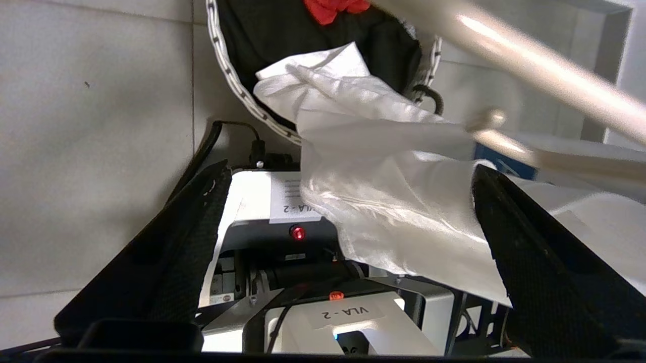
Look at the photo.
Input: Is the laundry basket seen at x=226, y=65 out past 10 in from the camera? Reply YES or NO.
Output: YES
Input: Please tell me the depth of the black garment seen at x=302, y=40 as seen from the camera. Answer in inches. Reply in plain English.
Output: About 19.2 in from the camera.
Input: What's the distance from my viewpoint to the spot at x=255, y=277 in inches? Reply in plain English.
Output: It's roughly 20.5 in from the lens.
